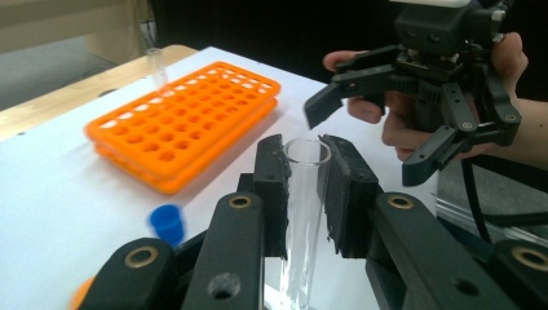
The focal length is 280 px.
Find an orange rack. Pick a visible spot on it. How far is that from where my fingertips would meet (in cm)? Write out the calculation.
Where the fingertips would meet: at (298, 160), depth ≈ 11.2 cm
Orange rack: at (164, 134), depth ≈ 30.9 cm
Ahead = object depth − fingertip depth = 30.9 − 11.2 = 19.7 cm
Right of the fingertips ≈ -13.0 cm
Down from the fingertips ≈ -2.4 cm
Total distance = √(ahead² + right² + down²) = √(19.7² + (-13.0)² + (-2.4)²) = 23.7 cm
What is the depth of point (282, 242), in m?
0.086
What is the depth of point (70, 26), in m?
1.446
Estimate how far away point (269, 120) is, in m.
0.437
